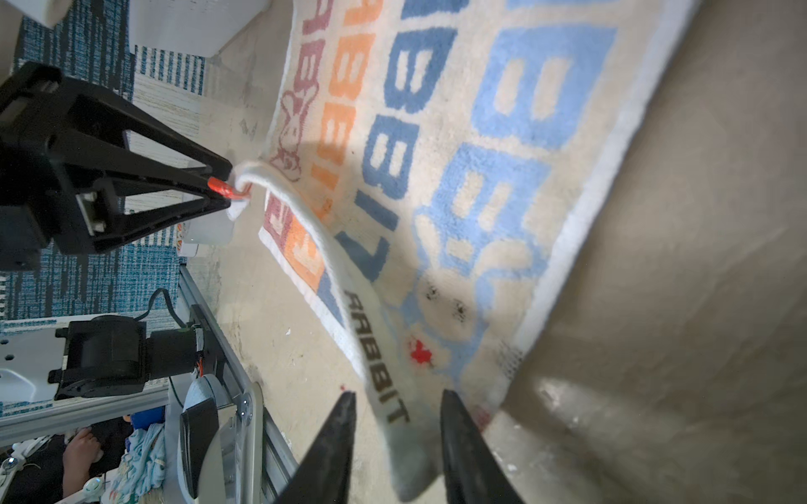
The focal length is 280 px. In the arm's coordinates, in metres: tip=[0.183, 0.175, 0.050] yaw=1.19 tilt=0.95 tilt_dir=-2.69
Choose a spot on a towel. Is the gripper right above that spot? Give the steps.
Towel: pixel (458, 118)
Where the gripper would land: (458, 383)
Offset right in the picture ~ 0.013 m
Offset up in the picture ~ 0.100 m
Picture right, in the arm's axes = (cos(yaw), sin(yaw)) = (cos(1.19), sin(1.19)) = (0.372, 0.928)
Picture up, in the arm's axes = (-sin(yaw), cos(yaw)) = (-0.928, 0.372)
Move = offset right * picture right + offset up * picture up = 0.013 * (0.372, 0.928) + 0.100 * (-0.928, 0.372) = (-0.088, 0.049) m
New position = tip + move = (0.183, 0.175) + (-0.088, 0.049) = (0.095, 0.224) m
Length of the move = sqrt((-0.088)**2 + 0.049**2) = 0.101 m
Lined up (within 0.02 m)? 0.101 >= 0.02, so no
